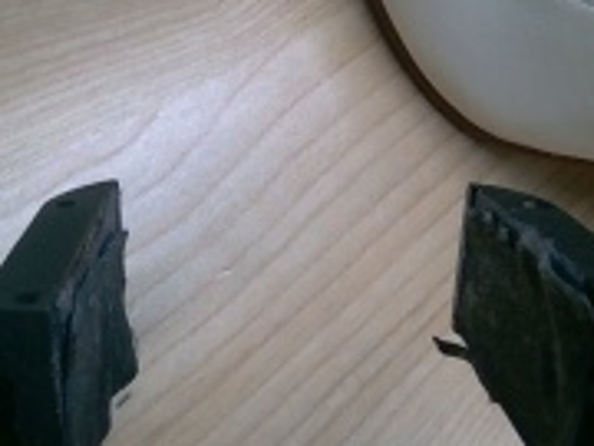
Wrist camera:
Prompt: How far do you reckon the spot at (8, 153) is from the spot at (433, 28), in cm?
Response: ~10.0 cm.

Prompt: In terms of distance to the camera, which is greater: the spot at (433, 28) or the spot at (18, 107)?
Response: The spot at (433, 28).

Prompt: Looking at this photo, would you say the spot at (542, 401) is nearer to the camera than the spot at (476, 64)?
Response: Yes.

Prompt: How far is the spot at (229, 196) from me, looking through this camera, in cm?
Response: ~15.0 cm.

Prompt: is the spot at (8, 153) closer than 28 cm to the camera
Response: Yes.

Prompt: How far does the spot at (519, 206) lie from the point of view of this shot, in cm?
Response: ~9.6 cm.

